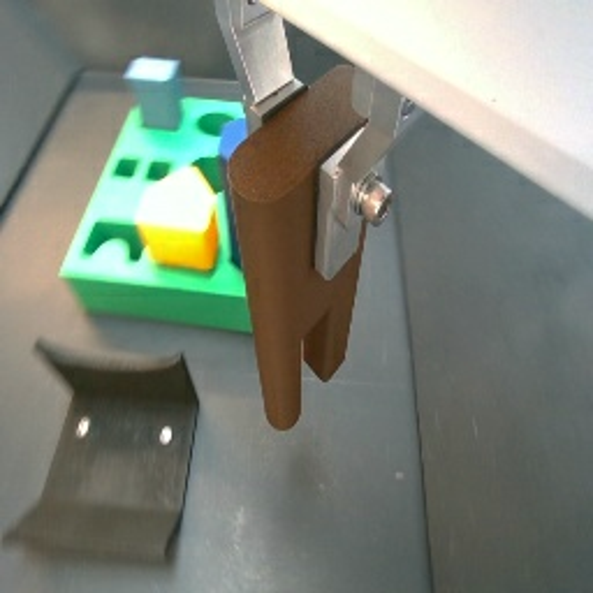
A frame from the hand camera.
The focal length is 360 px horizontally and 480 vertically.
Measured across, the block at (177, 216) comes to 0.070 meters.
